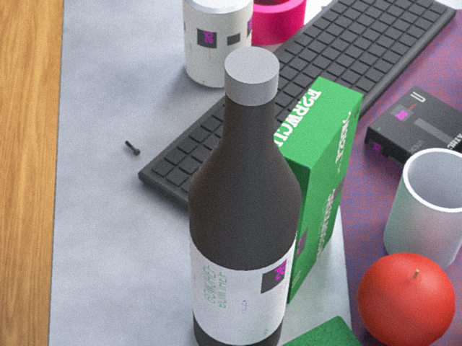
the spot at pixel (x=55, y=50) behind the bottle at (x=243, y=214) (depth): 138 cm.
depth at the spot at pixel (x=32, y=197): 154 cm.
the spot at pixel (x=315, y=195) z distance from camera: 55 cm.
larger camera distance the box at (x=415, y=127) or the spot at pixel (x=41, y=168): The spot at pixel (x=41, y=168).
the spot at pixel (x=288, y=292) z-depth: 63 cm.
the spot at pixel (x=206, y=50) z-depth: 78 cm.
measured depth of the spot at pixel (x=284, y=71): 81 cm.
